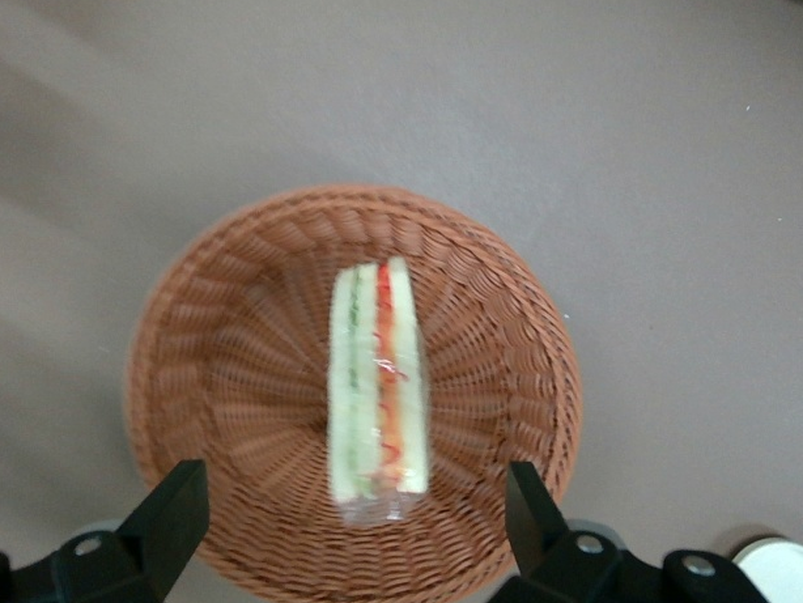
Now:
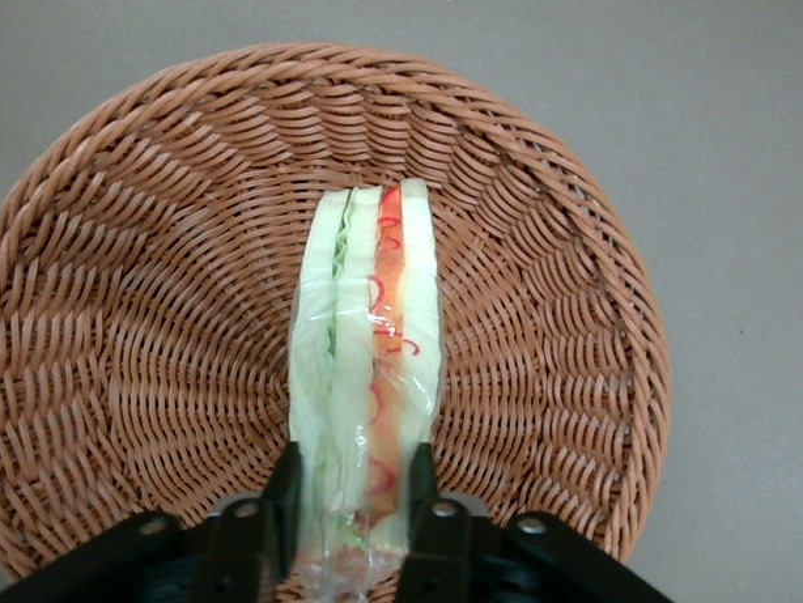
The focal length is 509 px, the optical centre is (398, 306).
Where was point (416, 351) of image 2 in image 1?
[403, 380]
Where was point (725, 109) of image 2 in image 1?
[621, 170]
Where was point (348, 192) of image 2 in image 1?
[356, 272]
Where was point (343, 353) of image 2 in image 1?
[360, 386]
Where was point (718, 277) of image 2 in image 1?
[629, 291]
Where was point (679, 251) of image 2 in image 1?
[598, 275]
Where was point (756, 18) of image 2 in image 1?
[636, 104]
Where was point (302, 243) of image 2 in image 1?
[330, 301]
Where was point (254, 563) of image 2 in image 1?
on the gripper
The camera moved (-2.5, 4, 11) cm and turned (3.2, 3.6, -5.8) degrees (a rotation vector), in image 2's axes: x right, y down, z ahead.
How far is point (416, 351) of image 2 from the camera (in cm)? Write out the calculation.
Same point in image 1: (403, 380)
Lens distortion: small
Without the rotation = (403, 380) rotated by (-3.2, -3.6, 5.8) degrees = (362, 408)
Shift in y = 408 − 351 = 57 px
Pixels from centre = 408 − 306 = 102 px
Depth = (focal length × move down − pixels from centre × move ahead) / shift = (509 × 4 − 102 × 11) / 57 = (2036 − 1122) / 57 = 914 / 57 = 16.0 cm
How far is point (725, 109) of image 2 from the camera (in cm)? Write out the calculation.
Same point in image 1: (621, 170)
Lens distortion: small
Without the rotation = (621, 170) rotated by (-3.2, -3.6, 5.8) degrees = (592, 224)
Shift in x = 592 − 725 = -133 px
Pixels from centre = 592 − 398 = 194 px
Depth = (focal length × move right − pixels from centre × move ahead) / shift = (509 × (-2.5) − 194 × 11) / (-133) = (-1272.5 − 2134) / (-133) = -3406.5 / (-133) = 25.6 cm
